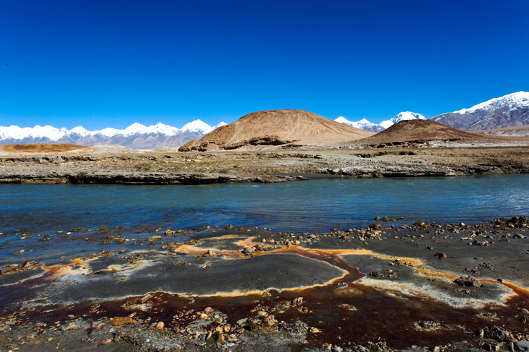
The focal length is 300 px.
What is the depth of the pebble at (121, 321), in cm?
400.0
